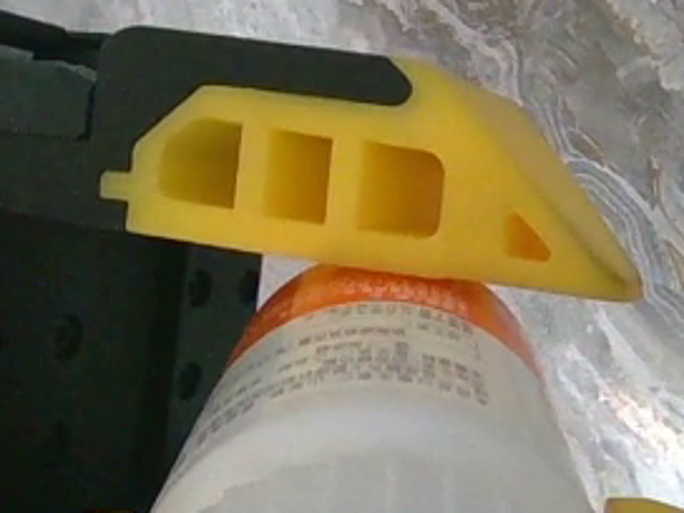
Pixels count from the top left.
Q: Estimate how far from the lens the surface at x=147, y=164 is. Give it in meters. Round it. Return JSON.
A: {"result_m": 0.12}
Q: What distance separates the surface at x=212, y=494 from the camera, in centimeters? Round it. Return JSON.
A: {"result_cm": 8}
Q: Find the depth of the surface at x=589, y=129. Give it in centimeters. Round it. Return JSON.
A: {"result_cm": 31}
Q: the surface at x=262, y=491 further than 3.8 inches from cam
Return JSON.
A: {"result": false}
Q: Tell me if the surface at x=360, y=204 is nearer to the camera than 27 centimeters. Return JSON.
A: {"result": true}
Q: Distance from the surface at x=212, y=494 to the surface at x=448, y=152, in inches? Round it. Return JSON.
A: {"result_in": 2}
